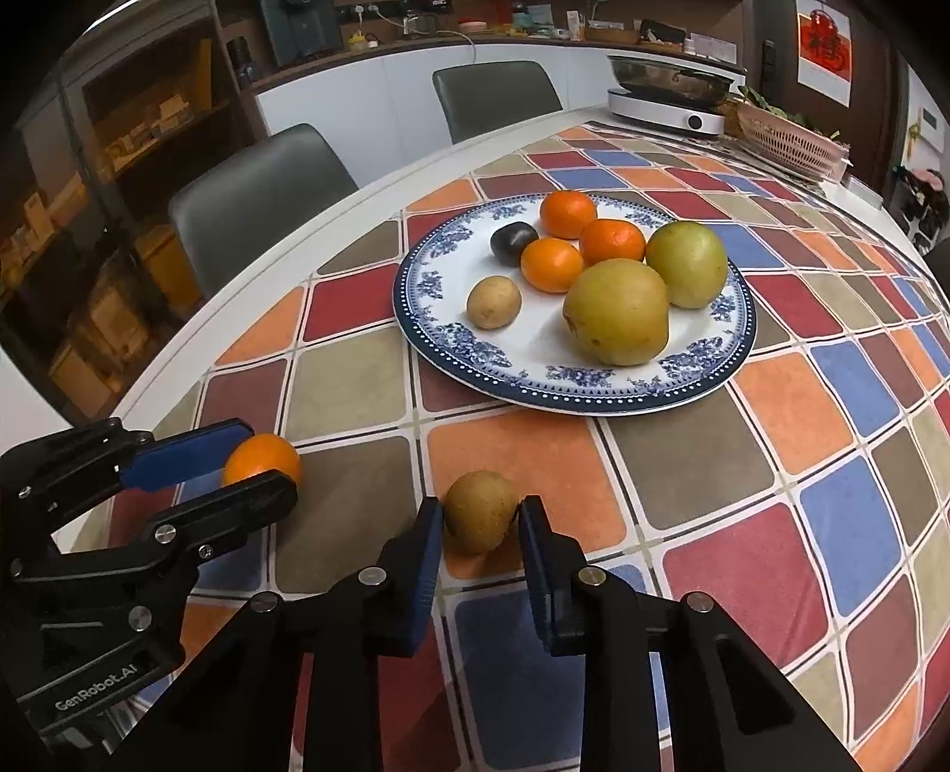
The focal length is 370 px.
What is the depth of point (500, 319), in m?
0.175
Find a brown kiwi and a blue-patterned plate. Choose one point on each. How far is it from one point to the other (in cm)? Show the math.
Brown kiwi: at (479, 515), depth ≈ 11.4 cm
Blue-patterned plate: at (594, 392), depth ≈ 14.5 cm
Difference across the image ≈ 6.2 cm
Depth difference = 14.5 - 11.4 = 3.1 cm
Total distance = √(difference across the image² + depth difference²) = √(6.2² + 3.1²) = 6.9 cm
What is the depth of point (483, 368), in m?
0.160
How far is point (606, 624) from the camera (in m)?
0.062
